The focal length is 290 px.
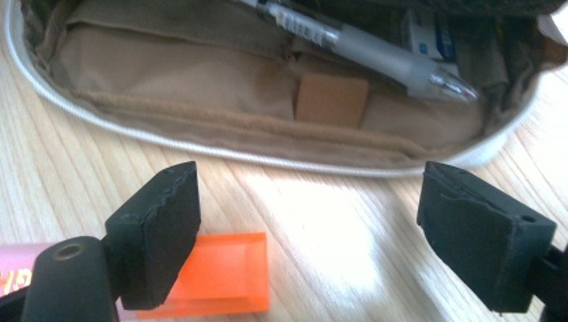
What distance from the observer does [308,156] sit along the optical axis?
0.11m

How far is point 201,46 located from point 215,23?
0.043 ft

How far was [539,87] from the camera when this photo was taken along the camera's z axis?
108mm

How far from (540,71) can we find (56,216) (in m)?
0.19

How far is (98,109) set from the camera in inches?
4.60

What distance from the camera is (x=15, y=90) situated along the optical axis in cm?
13.6

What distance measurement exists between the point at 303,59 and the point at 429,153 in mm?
65

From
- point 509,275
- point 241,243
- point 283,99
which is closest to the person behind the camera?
point 509,275

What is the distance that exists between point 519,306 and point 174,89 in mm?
131

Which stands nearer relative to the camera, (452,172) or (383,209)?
(452,172)

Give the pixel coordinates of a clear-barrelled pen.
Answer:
[375, 54]

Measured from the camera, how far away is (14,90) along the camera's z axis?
0.14 meters

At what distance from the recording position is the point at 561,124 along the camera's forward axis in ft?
0.42

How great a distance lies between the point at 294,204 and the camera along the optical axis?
0.11m

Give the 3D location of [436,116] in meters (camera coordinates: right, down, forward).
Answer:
(0.061, -0.018, 0.116)

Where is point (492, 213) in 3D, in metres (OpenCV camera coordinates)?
(0.046, 0.012, 0.064)

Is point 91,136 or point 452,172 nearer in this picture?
point 452,172

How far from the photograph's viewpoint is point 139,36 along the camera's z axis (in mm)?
132
